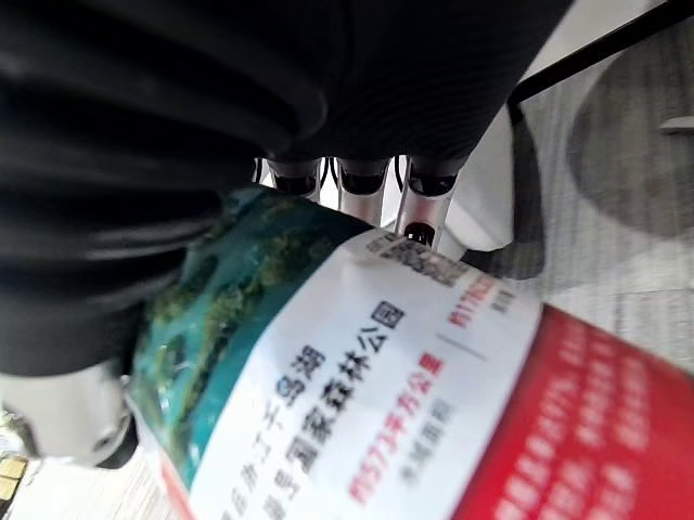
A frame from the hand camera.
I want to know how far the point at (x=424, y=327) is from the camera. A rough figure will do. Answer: about 6 cm
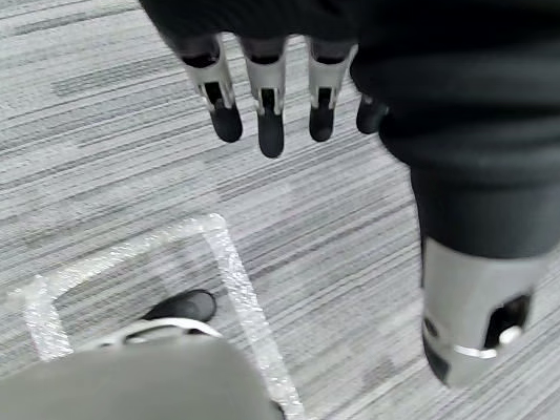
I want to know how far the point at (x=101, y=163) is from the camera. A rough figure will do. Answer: about 54 cm
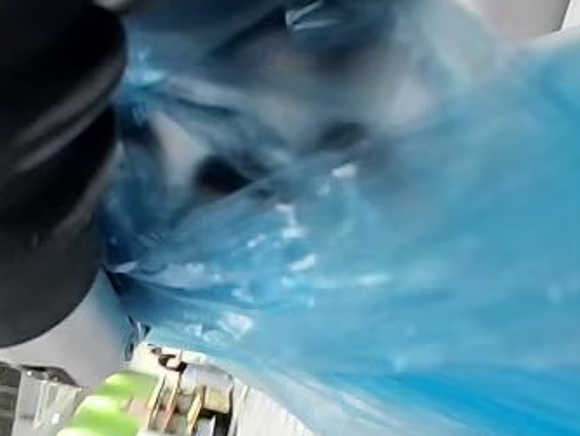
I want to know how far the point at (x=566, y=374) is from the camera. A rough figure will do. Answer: about 11 cm
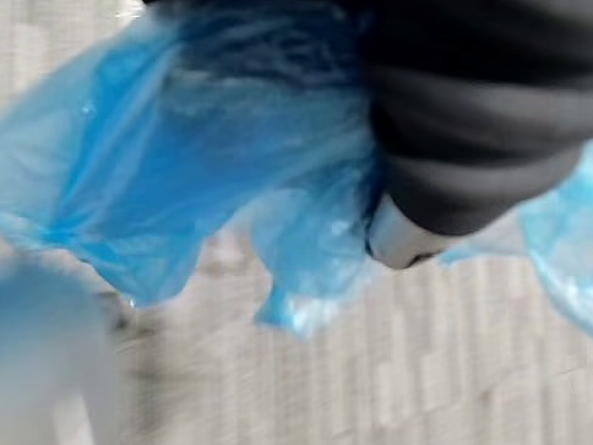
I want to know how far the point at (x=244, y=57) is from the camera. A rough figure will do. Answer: about 8 cm
